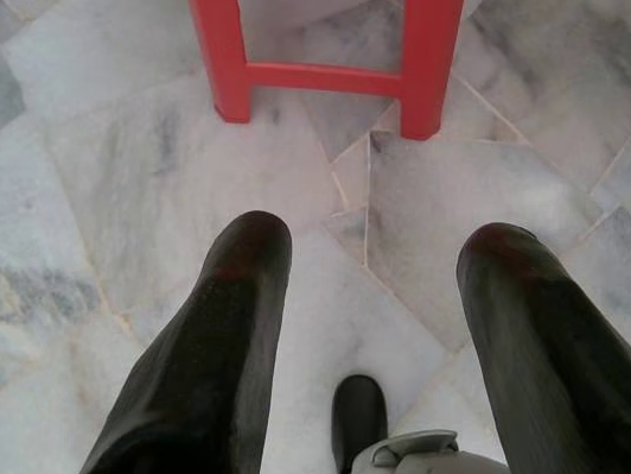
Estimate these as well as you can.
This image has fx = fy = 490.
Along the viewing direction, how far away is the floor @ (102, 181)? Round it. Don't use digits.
Seventy-four centimetres.
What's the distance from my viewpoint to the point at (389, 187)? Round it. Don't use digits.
Seventy centimetres.
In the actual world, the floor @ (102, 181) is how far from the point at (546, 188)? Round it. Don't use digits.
Sixty-six centimetres.
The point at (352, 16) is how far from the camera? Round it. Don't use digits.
Seventy-eight centimetres.
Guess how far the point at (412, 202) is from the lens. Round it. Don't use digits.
Seventy centimetres.
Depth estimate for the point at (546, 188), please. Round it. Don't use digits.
Sixty-nine centimetres.
